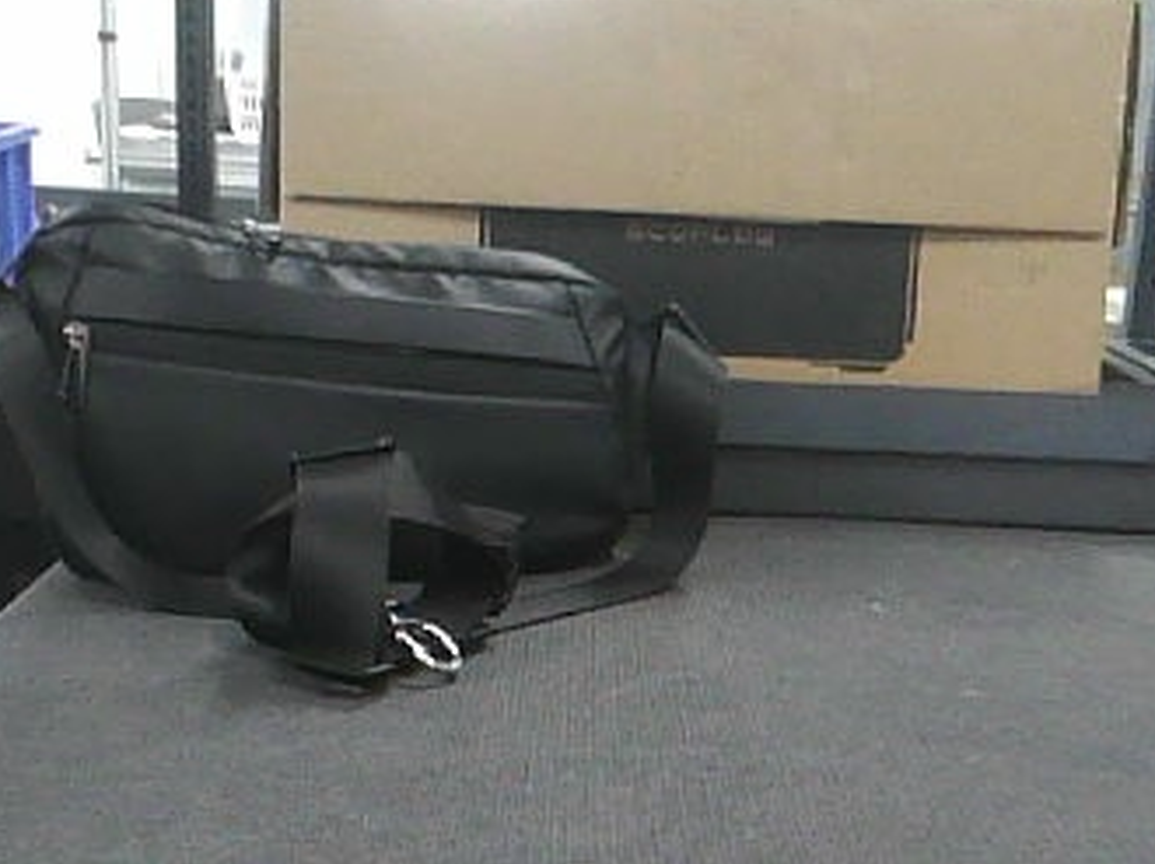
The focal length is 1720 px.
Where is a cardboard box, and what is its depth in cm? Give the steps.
Position in the image: (862, 169)
Endpoints: (275, 156), (1118, 190)
Size in the image = sqrt((1118 - 275)**2 + (190 - 156)**2) = 844 px
Actual size ~ 43.8 cm
Depth = focal length * actual size / size in the image = 1720 * 43.8 / 844 = 89.3 cm
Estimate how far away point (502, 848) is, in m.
0.53
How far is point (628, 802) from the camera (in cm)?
56.4
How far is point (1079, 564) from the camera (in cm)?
86.0
